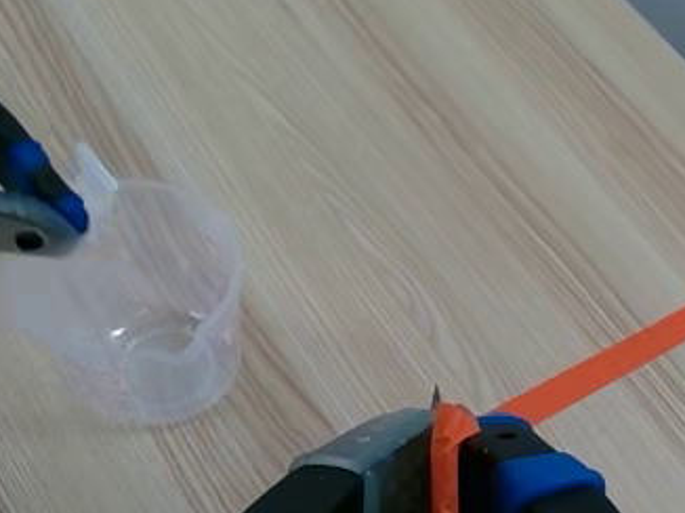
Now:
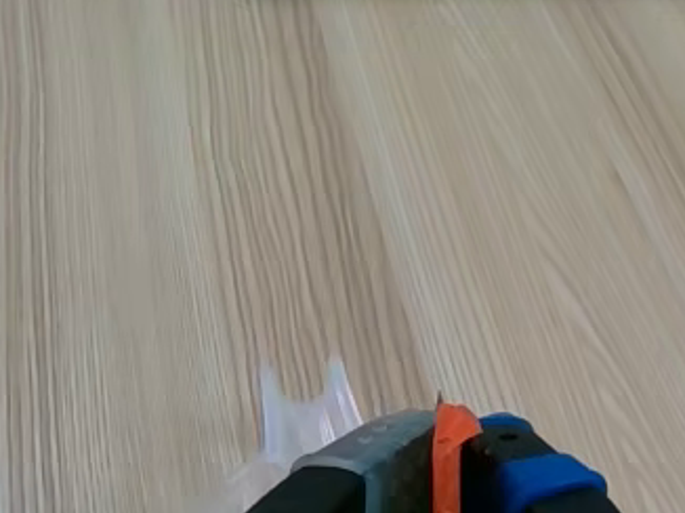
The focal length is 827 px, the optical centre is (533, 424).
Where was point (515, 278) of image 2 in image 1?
[219, 97]
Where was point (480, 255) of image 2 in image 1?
[186, 85]
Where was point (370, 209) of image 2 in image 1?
[85, 65]
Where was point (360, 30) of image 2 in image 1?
out of view
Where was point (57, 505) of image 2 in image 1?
out of view
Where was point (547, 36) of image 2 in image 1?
out of view
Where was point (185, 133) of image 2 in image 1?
out of view
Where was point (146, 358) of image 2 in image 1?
out of view
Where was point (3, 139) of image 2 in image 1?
out of view
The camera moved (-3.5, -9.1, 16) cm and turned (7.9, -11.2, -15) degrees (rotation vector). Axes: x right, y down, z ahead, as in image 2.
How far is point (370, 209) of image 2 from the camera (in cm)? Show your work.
Match in image 1: (85, 65)
Lens distortion: too large to triangulate
Estimated depth ≈ 41.1 cm
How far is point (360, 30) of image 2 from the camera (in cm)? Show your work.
Match in image 1: out of view, so can't triangulate
Estimated depth ≈ 48.4 cm
